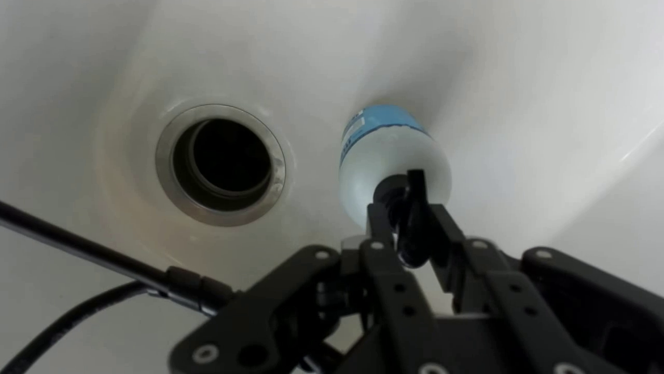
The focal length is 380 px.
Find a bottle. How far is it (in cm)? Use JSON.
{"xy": [392, 150], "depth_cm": 20.7}
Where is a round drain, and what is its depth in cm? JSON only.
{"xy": [221, 165], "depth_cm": 35.1}
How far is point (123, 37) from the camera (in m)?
0.296
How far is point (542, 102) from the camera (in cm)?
31.3
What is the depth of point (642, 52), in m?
0.298
